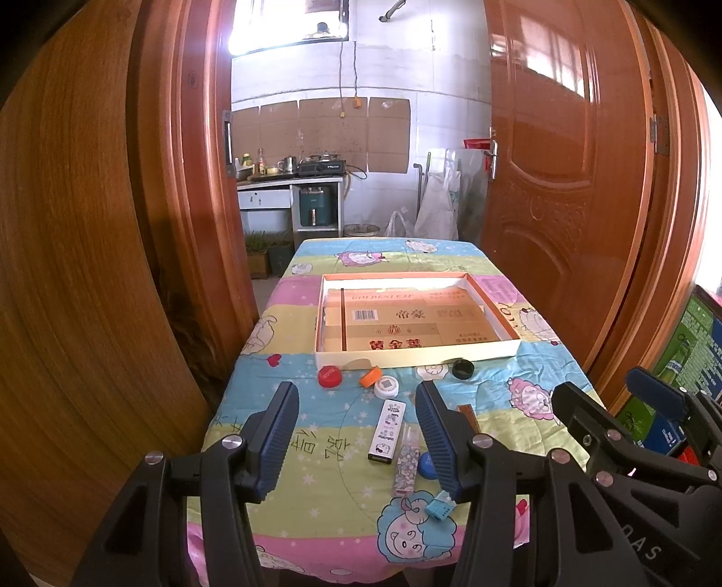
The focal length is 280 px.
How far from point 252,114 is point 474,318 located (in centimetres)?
238.2

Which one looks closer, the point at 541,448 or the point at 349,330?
the point at 541,448

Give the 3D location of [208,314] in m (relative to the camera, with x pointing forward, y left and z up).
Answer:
(0.322, 0.195, 0.002)

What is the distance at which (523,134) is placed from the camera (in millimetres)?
718

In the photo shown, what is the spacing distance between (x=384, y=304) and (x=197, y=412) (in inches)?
13.47

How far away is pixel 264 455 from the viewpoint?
2.88 inches

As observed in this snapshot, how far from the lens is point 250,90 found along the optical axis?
1610 millimetres

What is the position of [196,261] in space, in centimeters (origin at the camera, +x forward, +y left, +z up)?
(28.5, 19.3, 6.5)

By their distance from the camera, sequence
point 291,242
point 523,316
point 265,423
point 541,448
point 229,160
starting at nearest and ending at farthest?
point 265,423 < point 541,448 < point 229,160 < point 523,316 < point 291,242

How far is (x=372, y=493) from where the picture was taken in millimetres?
223

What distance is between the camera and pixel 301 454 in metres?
0.256

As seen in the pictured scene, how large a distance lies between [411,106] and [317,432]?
7.747 ft

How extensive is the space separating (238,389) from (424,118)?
2.335m

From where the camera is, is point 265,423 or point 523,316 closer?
point 265,423

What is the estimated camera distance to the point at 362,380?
0.328 metres

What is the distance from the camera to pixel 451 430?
0.083 meters

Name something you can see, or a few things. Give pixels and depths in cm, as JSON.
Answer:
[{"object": "white case", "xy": [386, 431], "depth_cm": 27.3}, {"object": "counter", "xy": [320, 485], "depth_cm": 22.9}]

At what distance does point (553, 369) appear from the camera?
0.349 meters
